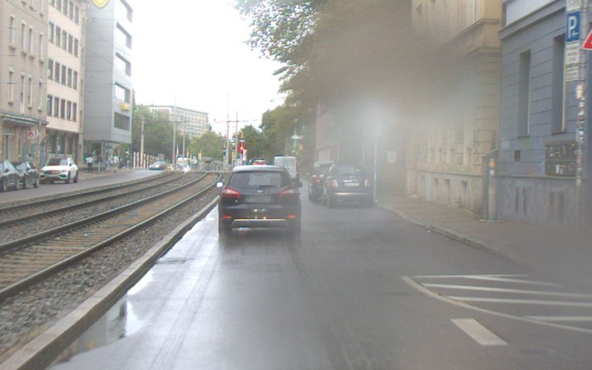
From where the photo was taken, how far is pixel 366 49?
149 feet

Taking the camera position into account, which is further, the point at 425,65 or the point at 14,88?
the point at 14,88

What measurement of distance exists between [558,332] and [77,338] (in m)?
4.47

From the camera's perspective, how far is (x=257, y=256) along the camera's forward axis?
58.1 feet

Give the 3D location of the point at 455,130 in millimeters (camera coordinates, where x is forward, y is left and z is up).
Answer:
(35154, -5392, 1783)

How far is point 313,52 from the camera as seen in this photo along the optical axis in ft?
163

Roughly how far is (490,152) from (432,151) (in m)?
12.8

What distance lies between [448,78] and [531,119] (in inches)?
431

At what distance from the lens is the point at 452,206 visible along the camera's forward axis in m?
31.9

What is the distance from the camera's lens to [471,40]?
31.4 m

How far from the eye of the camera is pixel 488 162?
26.1 meters

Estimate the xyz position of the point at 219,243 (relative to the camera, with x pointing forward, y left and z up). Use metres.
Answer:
(21.40, 1.58, -1.16)

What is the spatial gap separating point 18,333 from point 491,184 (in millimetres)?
18240

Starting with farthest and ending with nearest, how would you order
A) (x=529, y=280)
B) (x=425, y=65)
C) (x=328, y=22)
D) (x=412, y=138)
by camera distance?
(x=328, y=22) > (x=412, y=138) > (x=425, y=65) > (x=529, y=280)

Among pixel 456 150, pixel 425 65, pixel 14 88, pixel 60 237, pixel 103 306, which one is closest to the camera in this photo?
pixel 103 306

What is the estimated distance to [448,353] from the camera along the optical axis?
341 inches

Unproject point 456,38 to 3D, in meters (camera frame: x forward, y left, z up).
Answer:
(34.04, -5.27, 4.58)

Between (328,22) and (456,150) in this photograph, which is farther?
(328,22)

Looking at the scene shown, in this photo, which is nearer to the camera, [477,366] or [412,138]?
[477,366]

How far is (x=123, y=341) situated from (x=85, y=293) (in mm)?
3087

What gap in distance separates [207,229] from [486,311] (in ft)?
42.9

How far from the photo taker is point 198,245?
63.2 feet

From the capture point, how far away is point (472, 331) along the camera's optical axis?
9.91m
